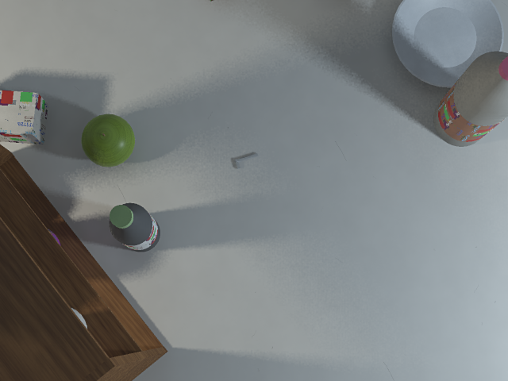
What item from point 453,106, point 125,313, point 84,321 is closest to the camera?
point 84,321

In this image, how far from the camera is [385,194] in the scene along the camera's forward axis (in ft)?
4.87

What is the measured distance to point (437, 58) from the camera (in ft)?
4.96

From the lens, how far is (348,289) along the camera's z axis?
146.3 centimetres

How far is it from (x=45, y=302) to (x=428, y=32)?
862 millimetres

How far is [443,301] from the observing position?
146.0cm

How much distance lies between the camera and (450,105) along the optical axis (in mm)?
1373

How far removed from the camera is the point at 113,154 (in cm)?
142.7

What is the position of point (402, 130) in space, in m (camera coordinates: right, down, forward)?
(0.238, -0.096, 1.499)

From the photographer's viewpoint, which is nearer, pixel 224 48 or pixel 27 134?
pixel 27 134

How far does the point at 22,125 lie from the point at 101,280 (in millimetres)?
269

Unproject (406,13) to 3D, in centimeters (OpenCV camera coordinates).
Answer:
(24.6, -28.6, 151.1)

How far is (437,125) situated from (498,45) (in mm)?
165

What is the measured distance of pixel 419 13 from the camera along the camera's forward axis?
1521mm

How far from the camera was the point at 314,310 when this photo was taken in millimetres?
1458

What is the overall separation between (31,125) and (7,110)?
43 mm

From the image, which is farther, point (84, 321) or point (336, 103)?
point (336, 103)
